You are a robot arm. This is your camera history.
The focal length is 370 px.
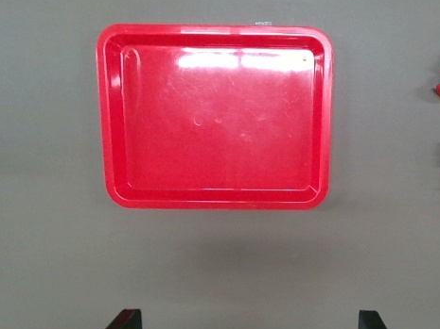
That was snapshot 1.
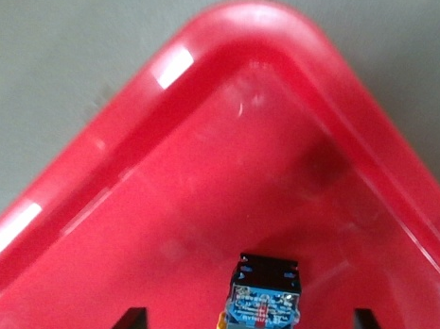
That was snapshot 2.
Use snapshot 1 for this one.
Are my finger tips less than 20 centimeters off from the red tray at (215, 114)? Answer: no
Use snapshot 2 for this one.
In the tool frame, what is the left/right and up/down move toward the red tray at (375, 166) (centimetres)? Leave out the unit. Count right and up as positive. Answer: +5.5, +6.8
